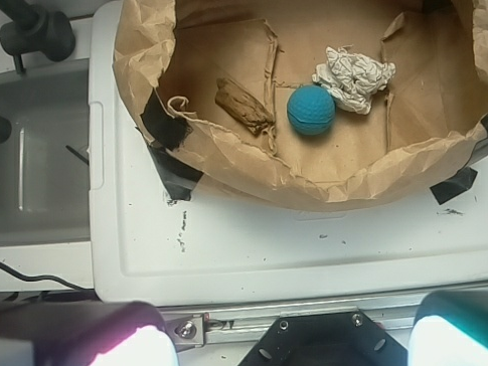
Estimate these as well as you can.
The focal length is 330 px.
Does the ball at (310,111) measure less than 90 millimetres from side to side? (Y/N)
Y

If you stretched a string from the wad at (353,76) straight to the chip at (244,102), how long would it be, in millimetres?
93

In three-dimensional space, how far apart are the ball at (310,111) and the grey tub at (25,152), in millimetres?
318

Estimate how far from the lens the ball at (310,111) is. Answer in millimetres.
266

